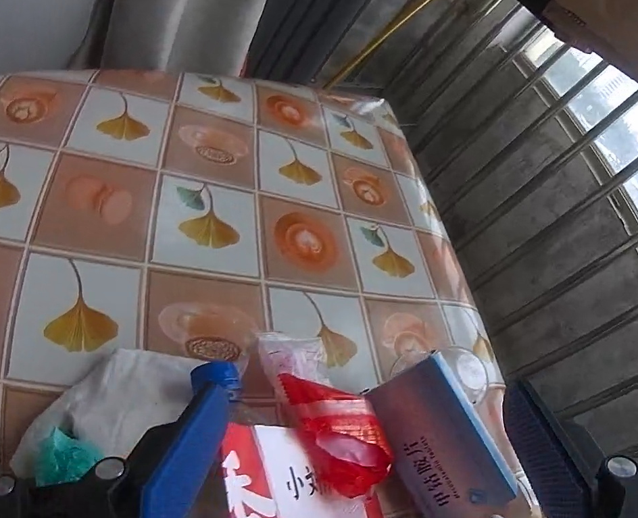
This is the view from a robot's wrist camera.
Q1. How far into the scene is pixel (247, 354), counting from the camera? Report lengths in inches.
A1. 11.6 inches from the camera.

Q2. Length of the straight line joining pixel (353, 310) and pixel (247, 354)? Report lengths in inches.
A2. Approximately 4.5 inches.

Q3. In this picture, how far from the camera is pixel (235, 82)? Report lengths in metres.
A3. Around 0.477 metres.

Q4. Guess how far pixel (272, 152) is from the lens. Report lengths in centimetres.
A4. It's 43.5 centimetres away.

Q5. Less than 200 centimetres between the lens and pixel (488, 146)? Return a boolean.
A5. true

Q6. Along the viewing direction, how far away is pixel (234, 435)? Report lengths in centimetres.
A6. About 17.9 centimetres from the camera.

